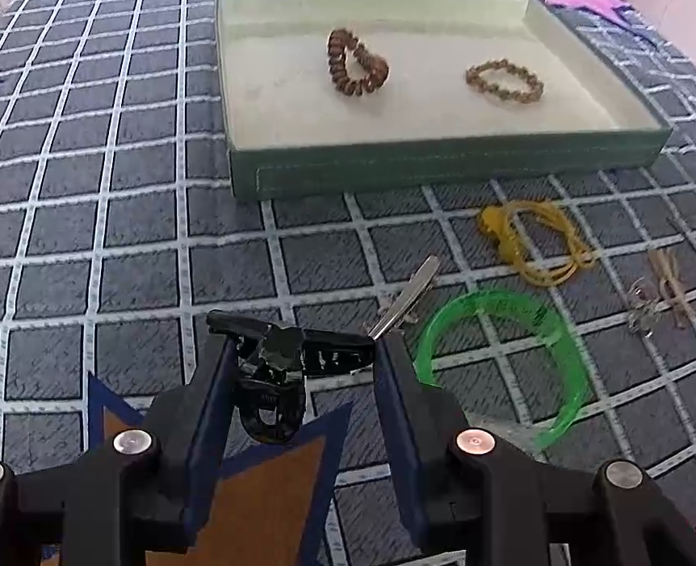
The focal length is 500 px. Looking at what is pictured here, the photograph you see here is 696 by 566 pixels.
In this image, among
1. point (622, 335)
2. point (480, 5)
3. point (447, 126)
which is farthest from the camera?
point (480, 5)

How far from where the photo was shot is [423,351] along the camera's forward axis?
196mm

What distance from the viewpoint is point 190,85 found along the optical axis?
0.298m

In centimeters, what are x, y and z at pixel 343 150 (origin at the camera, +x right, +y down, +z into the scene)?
(-0.2, -6.2, 22.8)

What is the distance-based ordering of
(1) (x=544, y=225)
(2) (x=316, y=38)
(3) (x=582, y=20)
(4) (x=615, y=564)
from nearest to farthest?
(4) (x=615, y=564) < (1) (x=544, y=225) < (2) (x=316, y=38) < (3) (x=582, y=20)

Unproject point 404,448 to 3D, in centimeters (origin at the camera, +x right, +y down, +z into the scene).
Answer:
(1.0, 2.8, 8.1)

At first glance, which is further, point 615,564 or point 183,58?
point 183,58

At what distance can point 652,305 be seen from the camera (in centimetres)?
23.3

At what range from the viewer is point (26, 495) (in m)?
0.063

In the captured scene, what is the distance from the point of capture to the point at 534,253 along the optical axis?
24.5 centimetres

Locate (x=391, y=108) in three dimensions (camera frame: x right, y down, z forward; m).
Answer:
(0.028, -0.108, 0.298)

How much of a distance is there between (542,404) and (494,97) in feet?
0.715

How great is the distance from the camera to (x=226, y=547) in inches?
6.06

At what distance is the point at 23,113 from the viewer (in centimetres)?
27.2

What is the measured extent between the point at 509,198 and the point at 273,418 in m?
0.199

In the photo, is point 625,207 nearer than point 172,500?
No

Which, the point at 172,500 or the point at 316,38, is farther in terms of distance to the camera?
the point at 316,38

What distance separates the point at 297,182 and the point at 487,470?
0.189 m

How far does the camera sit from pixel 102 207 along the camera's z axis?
0.233 m

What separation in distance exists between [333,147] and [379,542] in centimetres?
17.0

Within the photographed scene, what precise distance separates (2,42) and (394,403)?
0.450 metres

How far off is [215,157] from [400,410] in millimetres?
212

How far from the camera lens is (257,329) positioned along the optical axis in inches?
4.79
